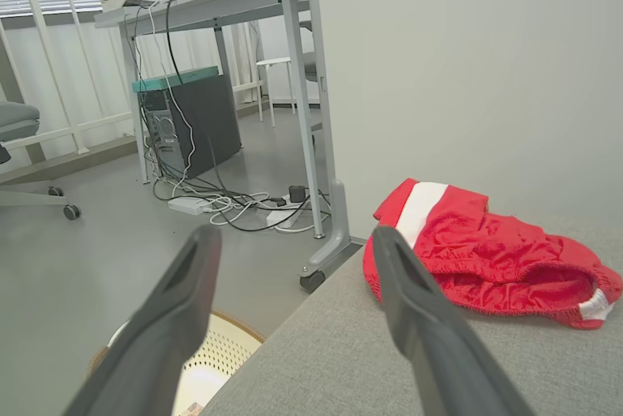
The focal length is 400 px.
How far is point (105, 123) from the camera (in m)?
2.72
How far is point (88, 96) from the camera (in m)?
2.64
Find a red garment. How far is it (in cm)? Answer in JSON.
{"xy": [509, 271], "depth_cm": 37.2}
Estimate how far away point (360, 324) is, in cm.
36.0
